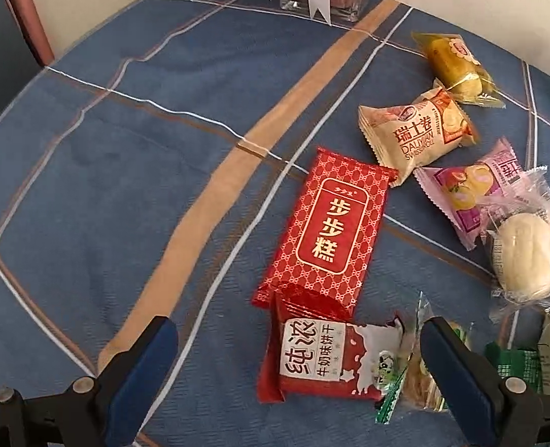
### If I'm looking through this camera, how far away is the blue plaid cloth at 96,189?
225mm.

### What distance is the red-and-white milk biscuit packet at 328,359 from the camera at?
Estimated at 144mm.

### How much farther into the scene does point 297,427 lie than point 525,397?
My estimate is 96mm.

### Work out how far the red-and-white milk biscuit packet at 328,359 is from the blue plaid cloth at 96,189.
About 215mm, straight-line.

